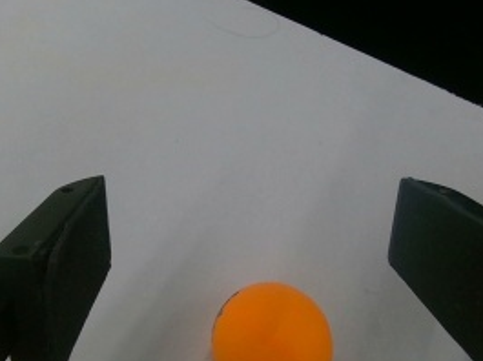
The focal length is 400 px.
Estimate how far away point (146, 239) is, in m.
0.17
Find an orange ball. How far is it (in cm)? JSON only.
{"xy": [272, 341], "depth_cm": 11.8}
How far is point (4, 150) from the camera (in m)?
0.18
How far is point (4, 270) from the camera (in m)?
0.07
